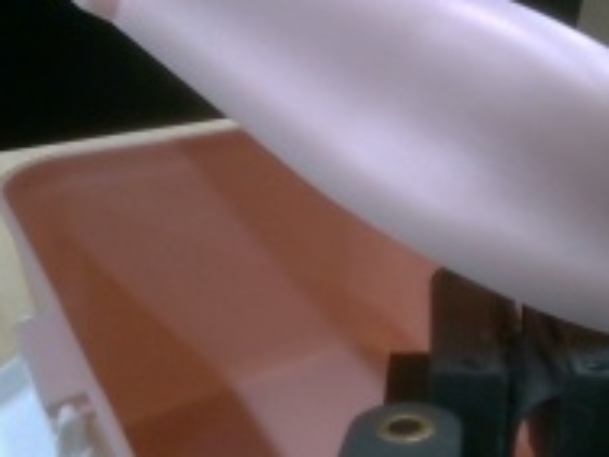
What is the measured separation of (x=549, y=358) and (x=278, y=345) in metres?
0.26

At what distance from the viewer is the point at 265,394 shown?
32.1 centimetres

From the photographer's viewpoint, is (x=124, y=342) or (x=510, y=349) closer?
(x=510, y=349)

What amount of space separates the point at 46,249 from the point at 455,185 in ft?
0.67

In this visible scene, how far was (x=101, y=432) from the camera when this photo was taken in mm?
156

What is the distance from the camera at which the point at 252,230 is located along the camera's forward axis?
30.0 cm

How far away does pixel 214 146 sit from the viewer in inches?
10.97

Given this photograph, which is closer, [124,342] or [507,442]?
[507,442]

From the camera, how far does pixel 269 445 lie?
0.968 ft

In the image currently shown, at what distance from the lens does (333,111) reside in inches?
3.48

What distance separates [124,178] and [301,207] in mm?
74

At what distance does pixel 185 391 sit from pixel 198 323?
0.03 metres

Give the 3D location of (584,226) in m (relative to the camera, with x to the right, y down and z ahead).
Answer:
(0.033, 0.000, 0.077)

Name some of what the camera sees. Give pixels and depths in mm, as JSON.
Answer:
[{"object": "tilted lid", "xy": [468, 107], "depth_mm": 78}, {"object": "latch", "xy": [1, 445], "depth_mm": 173}]

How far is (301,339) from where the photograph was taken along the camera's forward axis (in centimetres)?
33.8

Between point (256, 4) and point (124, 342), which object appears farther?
point (124, 342)

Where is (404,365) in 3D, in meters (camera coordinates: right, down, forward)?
(0.013, 0.018, 0.088)

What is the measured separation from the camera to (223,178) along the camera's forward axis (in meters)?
0.28
